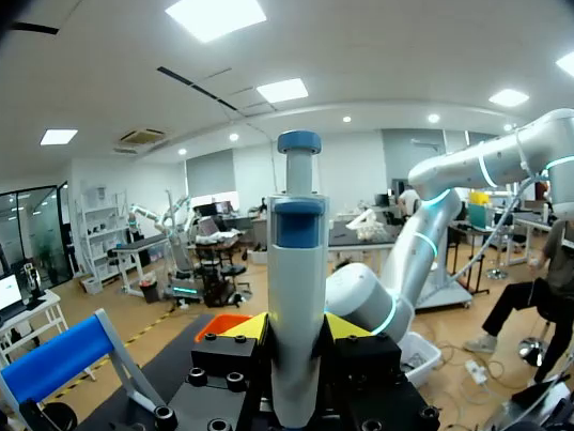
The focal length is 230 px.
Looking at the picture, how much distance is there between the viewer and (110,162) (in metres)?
3.723

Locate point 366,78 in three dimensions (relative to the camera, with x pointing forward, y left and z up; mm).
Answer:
(2502, -1026, 1847)

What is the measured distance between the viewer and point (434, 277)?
79.88 inches

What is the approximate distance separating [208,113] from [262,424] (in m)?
3.792

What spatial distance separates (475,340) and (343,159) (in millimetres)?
4561

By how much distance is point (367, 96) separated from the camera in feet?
10.287

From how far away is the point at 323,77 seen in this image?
250.2cm

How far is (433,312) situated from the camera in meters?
1.663

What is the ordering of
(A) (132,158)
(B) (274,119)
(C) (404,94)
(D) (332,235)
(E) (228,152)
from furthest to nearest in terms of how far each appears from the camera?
1. (E) (228,152)
2. (A) (132,158)
3. (B) (274,119)
4. (C) (404,94)
5. (D) (332,235)

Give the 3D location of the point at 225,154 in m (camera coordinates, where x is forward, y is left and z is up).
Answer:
(5.509, 1.577, 1.565)

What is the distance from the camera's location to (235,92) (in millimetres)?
2692

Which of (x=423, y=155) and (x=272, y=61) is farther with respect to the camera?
(x=423, y=155)

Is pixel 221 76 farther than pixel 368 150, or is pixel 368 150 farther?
pixel 368 150

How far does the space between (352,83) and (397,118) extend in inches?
71.81

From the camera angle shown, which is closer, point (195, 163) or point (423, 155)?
point (423, 155)

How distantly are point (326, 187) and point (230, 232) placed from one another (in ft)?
10.294

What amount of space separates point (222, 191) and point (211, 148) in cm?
116.4

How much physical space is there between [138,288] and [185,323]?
1.681m

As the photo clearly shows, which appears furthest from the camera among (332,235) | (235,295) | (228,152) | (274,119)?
(228,152)

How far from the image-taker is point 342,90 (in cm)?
292.1

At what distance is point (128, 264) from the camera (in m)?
3.903

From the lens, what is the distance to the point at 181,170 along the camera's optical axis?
19.131 feet

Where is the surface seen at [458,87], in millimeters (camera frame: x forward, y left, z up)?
(2204, -2446, 1944)
